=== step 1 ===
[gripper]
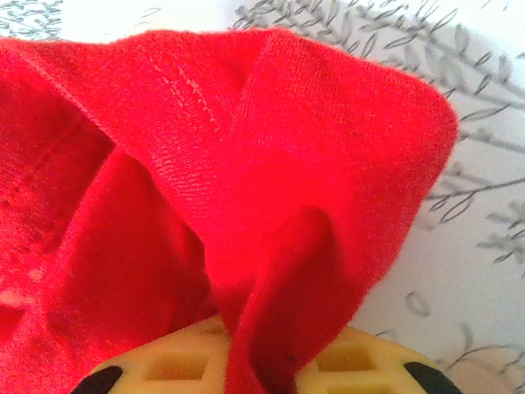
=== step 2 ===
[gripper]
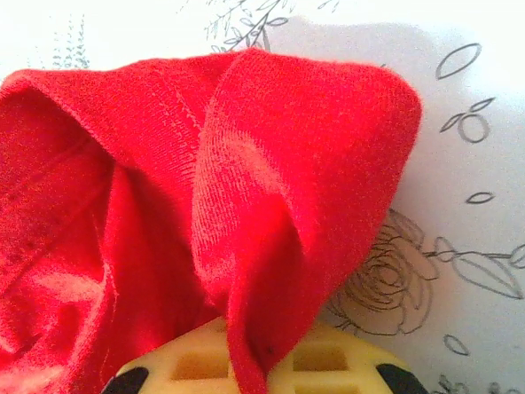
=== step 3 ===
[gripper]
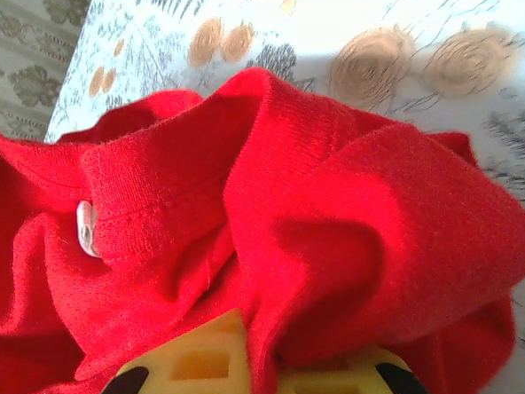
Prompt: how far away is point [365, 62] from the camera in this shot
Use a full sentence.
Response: Point [365, 62] lies at roughly 0.159 m from the camera.

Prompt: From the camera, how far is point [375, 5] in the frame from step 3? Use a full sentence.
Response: The depth at point [375, 5] in the frame from step 3 is 0.162 m.

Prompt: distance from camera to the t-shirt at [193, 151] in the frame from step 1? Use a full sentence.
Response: From where the picture was taken, the t-shirt at [193, 151] in the frame from step 1 is about 0.069 m away.

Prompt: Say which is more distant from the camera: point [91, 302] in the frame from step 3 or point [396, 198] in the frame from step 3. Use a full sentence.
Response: Of the two, point [91, 302] in the frame from step 3 and point [396, 198] in the frame from step 3, the farther is point [91, 302] in the frame from step 3.

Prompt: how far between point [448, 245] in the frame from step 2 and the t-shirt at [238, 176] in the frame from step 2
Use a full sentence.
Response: Between point [448, 245] in the frame from step 2 and the t-shirt at [238, 176] in the frame from step 2, the distance is 0.045 m.

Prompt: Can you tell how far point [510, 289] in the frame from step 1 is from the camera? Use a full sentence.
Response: The distance between the lens and point [510, 289] in the frame from step 1 is 0.076 m.

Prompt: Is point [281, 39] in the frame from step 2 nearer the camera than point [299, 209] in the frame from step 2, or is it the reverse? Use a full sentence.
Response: Looking at point [281, 39] in the frame from step 2 and point [299, 209] in the frame from step 2, what sits nearer the lens is point [299, 209] in the frame from step 2.

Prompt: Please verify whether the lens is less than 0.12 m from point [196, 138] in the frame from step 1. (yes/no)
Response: yes

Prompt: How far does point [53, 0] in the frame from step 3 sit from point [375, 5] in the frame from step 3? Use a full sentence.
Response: The estimated distance from point [53, 0] in the frame from step 3 to point [375, 5] in the frame from step 3 is 0.576 m.

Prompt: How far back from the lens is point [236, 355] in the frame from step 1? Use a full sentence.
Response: From where the picture was taken, point [236, 355] in the frame from step 1 is about 0.064 m away.

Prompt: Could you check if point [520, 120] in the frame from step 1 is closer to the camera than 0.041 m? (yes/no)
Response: no

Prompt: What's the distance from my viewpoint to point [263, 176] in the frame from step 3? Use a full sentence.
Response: The distance from the camera to point [263, 176] in the frame from step 3 comes out to 0.076 m.

